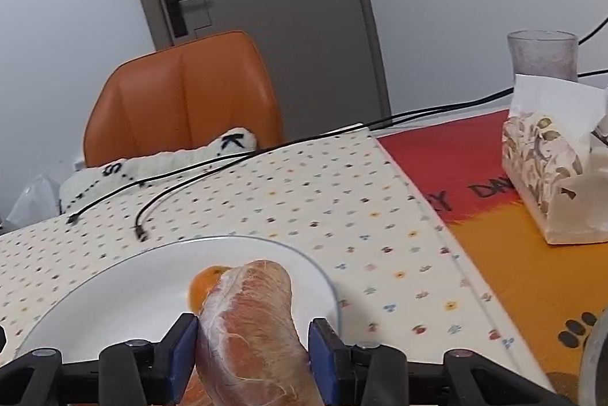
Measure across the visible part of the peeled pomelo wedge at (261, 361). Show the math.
True size: about 3.1 cm
Opposite edges: (200, 382), (304, 347)
Size in the image = sqrt((304 - 200)^2 + (382 - 347)^2) = 110 px
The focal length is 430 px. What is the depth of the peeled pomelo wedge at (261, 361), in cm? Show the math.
Distance from the camera = focal length * true size / size in the image = 430 * 3.1 / 110 = 12.1 cm
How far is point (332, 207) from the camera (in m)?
0.39
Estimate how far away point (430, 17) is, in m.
1.13
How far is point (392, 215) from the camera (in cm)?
34.9
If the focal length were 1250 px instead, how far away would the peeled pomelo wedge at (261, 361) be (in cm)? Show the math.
Distance from the camera = focal length * true size / size in the image = 1250 * 3.1 / 110 = 35.2 cm
